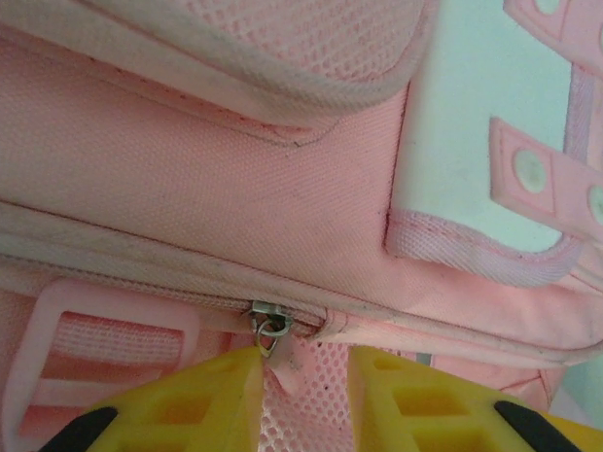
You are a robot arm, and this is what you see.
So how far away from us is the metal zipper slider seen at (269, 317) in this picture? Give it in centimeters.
9.0cm
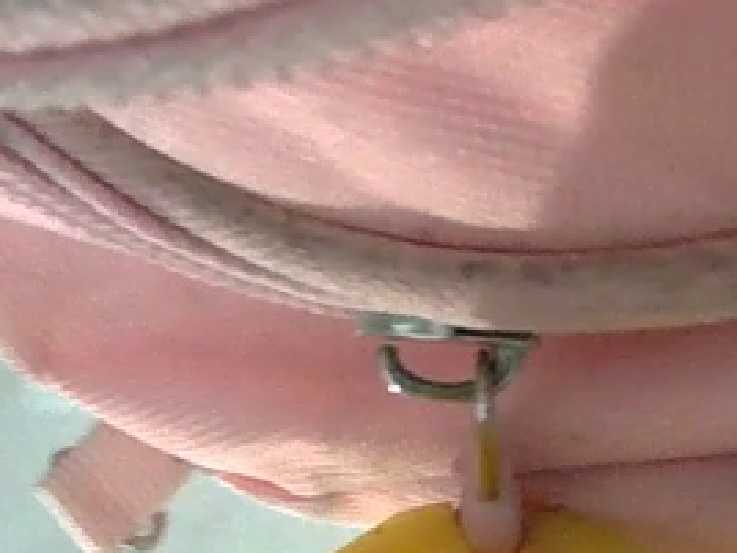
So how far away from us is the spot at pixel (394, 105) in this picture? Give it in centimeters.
6.7cm
